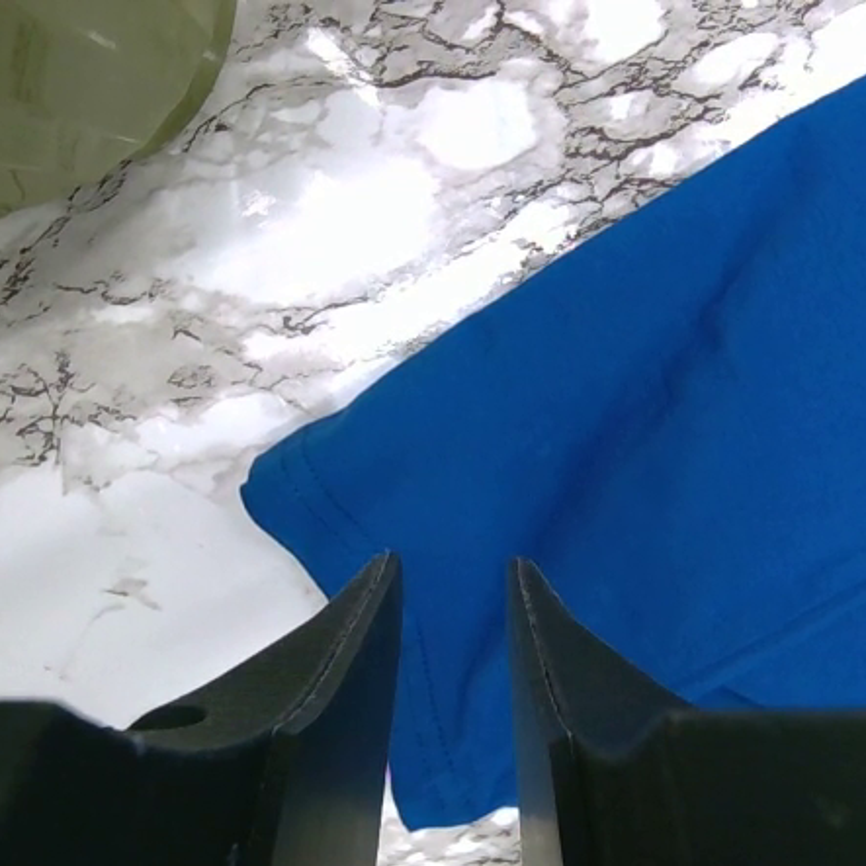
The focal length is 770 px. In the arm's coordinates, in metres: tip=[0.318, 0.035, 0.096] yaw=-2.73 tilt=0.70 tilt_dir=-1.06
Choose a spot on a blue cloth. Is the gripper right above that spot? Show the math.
Blue cloth: at (786, 425)
Where the gripper would land: (484, 501)
Error right in the image ≈ 0.083 m
Error up in the image ≈ 0.022 m
Image right, in the arm's axes = (cos(yaw), sin(yaw)) = (cos(-2.73), sin(-2.73)) = (-0.916, -0.400)
Image up, in the arm's axes = (-sin(yaw), cos(yaw)) = (0.400, -0.916)
Move = error right * image right + error up * image up = 0.083 * (-0.916, -0.400) + 0.022 * (0.400, -0.916) = (-0.067, -0.053) m
New position = tip + move = (0.318, 0.035) + (-0.067, -0.053) = (0.251, -0.018) m
Distance to move = sqrt((-0.067)^2 + (-0.053)^2) = 0.085 m
Lined up (within 0.02 m)? 0.085 >= 0.02, so no
